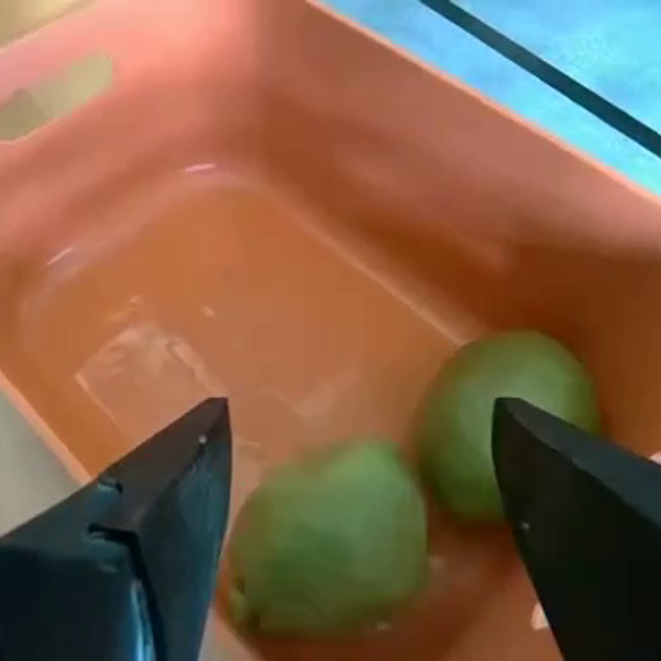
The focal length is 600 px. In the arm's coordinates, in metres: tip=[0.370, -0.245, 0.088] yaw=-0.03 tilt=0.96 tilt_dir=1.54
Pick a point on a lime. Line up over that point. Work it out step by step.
Lime: at (328, 534)
Where the gripper would land: (343, 509)
Offset right in the picture ≈ -0.004 m
Offset up in the picture ≈ -0.005 m
Picture right, in the arm's axes = (cos(yaw), sin(yaw)) = (cos(-0.03), sin(-0.03)) = (1.000, -0.030)
Picture up, in the arm's axes = (-sin(yaw), cos(yaw)) = (0.030, 1.000)
Move = offset right * picture right + offset up * picture up = -0.004 * (1.000, -0.030) + (-0.005) * (0.030, 1.000) = (-0.004, -0.005) m
Goal = tip + move = (0.370, -0.245) + (-0.004, -0.005) = (0.366, -0.250) m
Distance to move = sqrt((-0.004)^2 + (-0.005)^2) = 0.006 m
Lined up before the move (within 0.02 m)? 0.006 < 0.02, so yes
